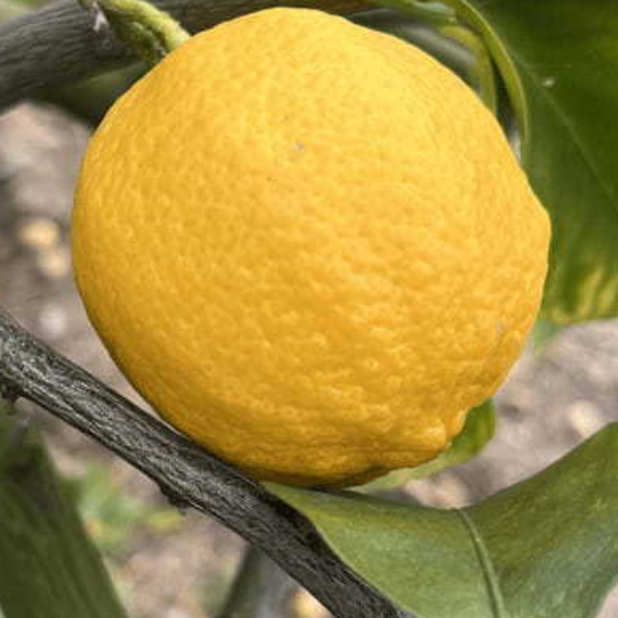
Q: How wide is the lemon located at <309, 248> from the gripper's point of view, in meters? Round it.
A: 0.07 meters.
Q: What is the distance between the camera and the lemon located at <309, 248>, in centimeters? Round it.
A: 27 centimeters.
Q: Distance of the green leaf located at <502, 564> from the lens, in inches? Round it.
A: 11 inches.
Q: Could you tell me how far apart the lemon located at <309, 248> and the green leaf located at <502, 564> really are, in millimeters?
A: 55 millimeters.
